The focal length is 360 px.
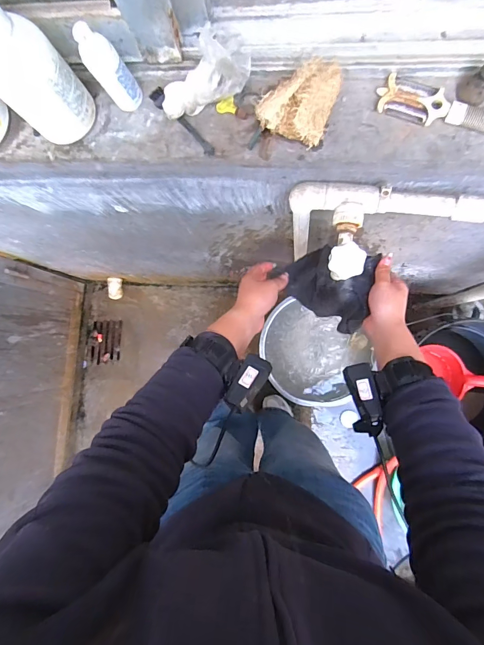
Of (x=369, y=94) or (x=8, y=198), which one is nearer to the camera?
(x=369, y=94)

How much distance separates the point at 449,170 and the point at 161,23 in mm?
366

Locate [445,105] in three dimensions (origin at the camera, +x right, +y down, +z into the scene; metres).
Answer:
(0.232, -0.247, 0.412)

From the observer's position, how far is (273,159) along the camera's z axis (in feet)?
1.465

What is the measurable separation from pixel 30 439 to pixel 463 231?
1.438m

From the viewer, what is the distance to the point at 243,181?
1.678 feet

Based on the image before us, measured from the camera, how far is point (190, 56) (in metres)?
0.447

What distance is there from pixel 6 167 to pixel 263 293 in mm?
396

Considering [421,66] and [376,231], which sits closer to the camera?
[421,66]

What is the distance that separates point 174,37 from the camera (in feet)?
1.358

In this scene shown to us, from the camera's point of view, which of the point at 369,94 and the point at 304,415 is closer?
the point at 369,94

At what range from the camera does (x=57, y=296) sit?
1.325 meters

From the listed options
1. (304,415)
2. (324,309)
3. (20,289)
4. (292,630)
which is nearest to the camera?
(292,630)

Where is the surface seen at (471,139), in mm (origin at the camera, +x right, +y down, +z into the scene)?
(269, -214, 423)

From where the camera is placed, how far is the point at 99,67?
15.78 inches

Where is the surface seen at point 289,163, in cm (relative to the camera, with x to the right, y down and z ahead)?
(5.9, -19.5, 44.7)

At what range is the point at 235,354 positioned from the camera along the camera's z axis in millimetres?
464

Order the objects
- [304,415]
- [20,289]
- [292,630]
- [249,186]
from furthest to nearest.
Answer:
1. [304,415]
2. [20,289]
3. [249,186]
4. [292,630]

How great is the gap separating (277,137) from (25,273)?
1.024 m

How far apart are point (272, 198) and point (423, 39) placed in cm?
25.2

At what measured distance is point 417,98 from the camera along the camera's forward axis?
1.375 ft

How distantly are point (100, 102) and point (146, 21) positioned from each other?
12.5 centimetres

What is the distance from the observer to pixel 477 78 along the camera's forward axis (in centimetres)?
39.8
